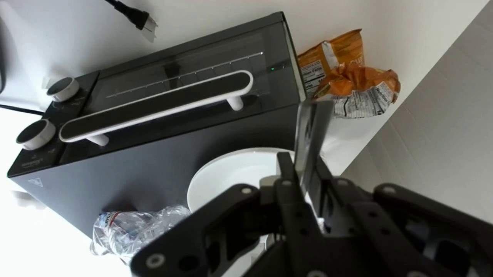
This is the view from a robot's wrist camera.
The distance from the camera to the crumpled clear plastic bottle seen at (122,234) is 35.5 cm.
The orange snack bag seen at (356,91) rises 9.7 cm from the work surface.
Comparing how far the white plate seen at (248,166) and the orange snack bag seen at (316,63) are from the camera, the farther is the orange snack bag.
